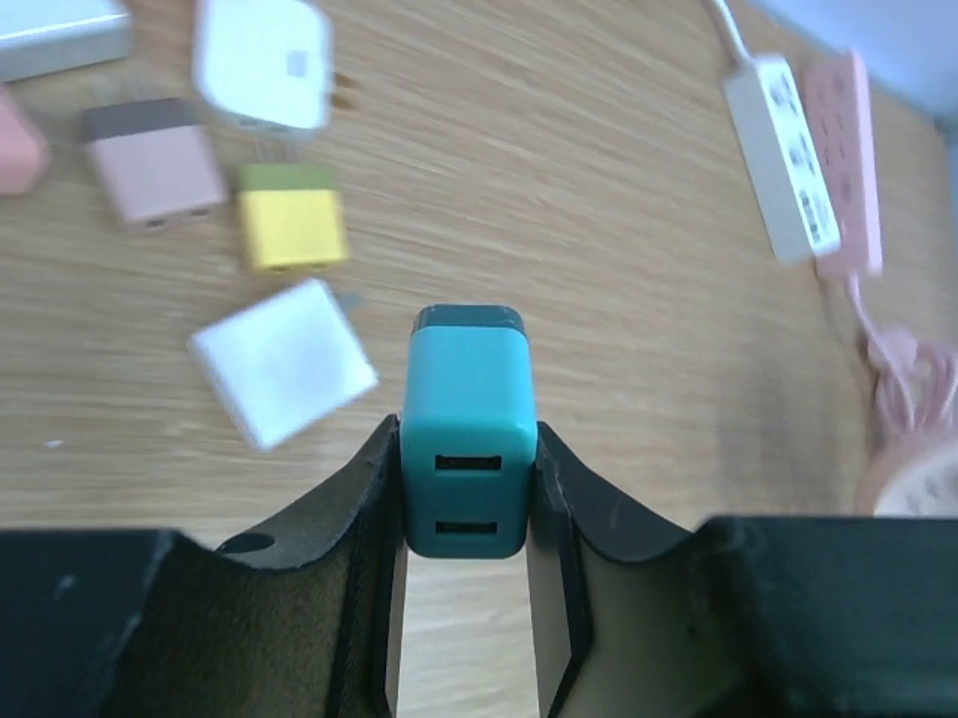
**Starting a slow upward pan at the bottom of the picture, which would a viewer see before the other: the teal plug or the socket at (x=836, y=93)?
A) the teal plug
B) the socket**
A

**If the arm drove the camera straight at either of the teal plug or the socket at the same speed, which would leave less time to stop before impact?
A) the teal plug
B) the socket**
A

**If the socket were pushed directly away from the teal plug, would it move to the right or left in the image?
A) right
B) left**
A

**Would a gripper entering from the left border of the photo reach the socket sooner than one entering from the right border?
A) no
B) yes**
A

